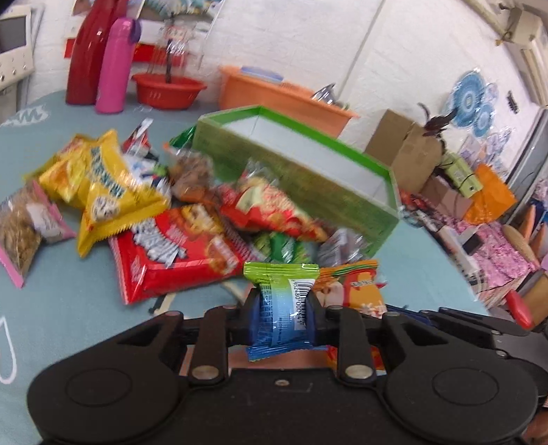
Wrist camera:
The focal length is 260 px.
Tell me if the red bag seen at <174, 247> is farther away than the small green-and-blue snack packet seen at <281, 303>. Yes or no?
Yes.

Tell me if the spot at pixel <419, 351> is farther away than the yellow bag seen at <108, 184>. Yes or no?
No.

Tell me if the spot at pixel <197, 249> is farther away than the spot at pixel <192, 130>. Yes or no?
No.

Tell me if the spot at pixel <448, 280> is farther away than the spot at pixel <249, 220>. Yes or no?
Yes.

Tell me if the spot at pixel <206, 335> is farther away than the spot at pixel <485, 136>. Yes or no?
No.

